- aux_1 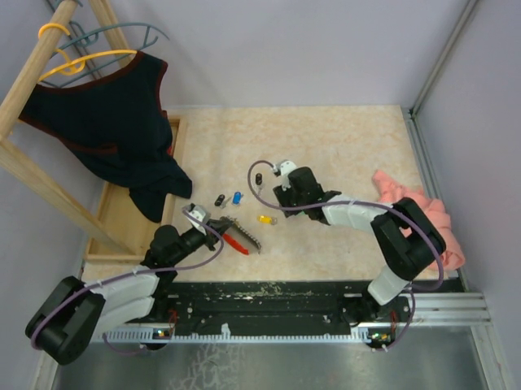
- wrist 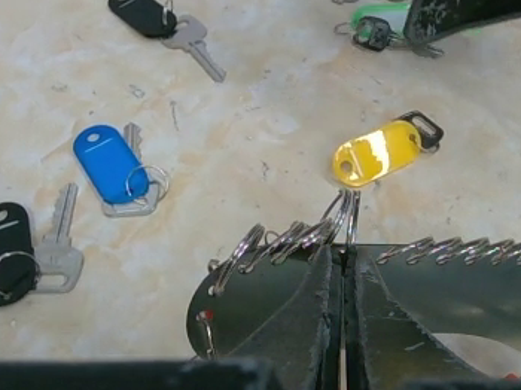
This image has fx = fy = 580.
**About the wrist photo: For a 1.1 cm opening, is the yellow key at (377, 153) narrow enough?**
No

